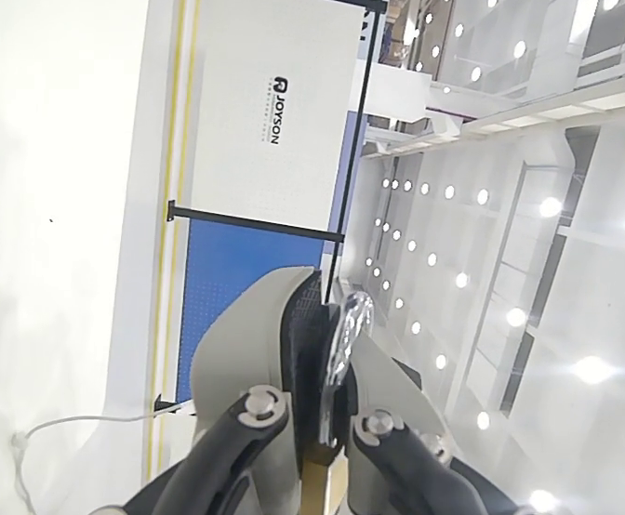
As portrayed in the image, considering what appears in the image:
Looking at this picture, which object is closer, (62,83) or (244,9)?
(62,83)

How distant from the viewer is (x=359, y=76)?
2681mm

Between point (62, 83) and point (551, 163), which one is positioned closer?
point (62, 83)

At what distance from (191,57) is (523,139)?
21.604 feet

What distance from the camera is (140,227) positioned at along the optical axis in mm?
2536

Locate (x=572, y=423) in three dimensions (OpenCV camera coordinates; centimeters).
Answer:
(387.5, 244.6, 615.8)

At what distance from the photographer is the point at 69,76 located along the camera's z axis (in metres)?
0.35

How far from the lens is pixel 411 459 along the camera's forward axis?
0.263 feet

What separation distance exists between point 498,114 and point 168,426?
6.93m

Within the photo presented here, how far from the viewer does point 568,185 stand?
23.084 ft

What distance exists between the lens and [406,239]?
30.679 feet

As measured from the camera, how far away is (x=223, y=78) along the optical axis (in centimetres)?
272.0

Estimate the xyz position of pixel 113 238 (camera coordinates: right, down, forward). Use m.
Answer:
(-0.213, -0.020, 0.489)

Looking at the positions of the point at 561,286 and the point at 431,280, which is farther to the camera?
the point at 431,280

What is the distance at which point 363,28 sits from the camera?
262.2 centimetres

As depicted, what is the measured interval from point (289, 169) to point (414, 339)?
22.415 ft

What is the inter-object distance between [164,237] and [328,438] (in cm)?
306.0

